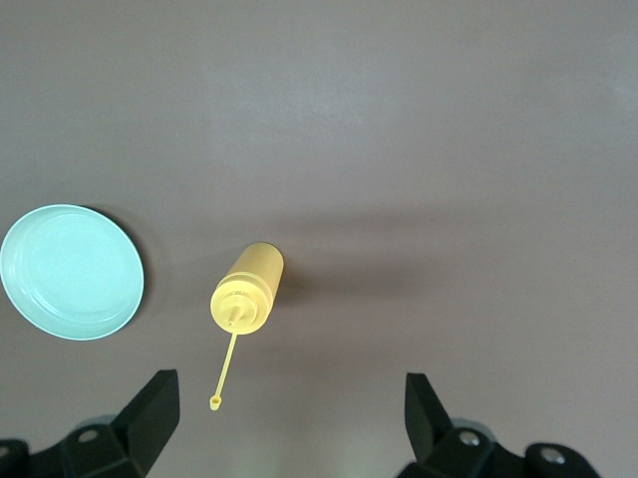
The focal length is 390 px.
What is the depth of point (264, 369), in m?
0.60
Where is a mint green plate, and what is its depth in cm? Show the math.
Position in the image: (72, 273)
Edge pixels: (71, 205), (71, 339)
Apparent size = 339 - 205 = 134 px
Real size: about 19.8 cm
Distance = focal length * real size / apparent size = 390 * 19.8 / 134 = 57.6 cm
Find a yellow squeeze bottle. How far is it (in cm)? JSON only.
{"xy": [242, 299], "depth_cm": 39.1}
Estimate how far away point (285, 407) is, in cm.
61.3
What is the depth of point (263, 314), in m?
0.40
